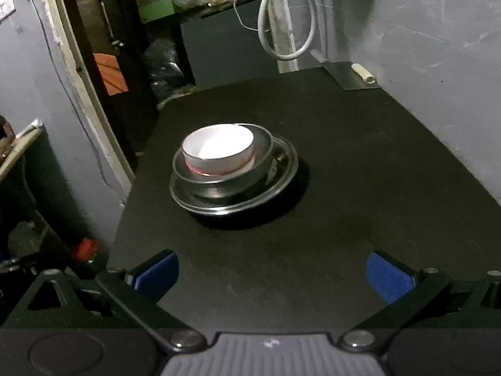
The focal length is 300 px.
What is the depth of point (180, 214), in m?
0.37
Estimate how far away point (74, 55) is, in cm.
78.7
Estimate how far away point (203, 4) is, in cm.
174.0
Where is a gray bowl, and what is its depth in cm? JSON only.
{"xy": [228, 186], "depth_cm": 33.1}
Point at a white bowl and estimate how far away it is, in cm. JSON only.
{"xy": [219, 148], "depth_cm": 33.7}
